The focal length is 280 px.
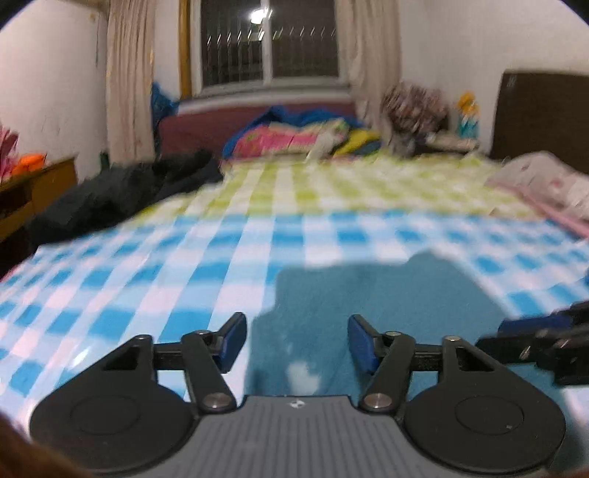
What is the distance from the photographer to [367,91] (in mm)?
1749

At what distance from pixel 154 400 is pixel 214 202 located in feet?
2.157

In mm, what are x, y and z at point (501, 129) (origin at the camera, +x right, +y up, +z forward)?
(1136, 698, 1089)

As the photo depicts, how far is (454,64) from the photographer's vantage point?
142.4 cm

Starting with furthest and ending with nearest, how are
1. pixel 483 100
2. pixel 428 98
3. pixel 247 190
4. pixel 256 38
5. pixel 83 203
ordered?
pixel 256 38 > pixel 428 98 > pixel 483 100 > pixel 247 190 > pixel 83 203

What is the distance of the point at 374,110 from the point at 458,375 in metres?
2.154

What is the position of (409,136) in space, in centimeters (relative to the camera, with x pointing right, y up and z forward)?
(81.2, 86.4, 174.7)

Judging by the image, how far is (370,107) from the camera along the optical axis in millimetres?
1808

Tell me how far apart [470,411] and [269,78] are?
2.442 m

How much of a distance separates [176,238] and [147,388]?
46.2 centimetres

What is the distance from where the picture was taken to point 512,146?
3.390ft

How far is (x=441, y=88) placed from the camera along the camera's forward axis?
5.459ft

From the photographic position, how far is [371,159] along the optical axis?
117.1cm

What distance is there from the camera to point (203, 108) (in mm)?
1906

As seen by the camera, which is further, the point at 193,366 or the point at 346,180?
the point at 346,180

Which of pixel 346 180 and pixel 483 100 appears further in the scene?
pixel 483 100

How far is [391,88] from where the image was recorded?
165.8 cm
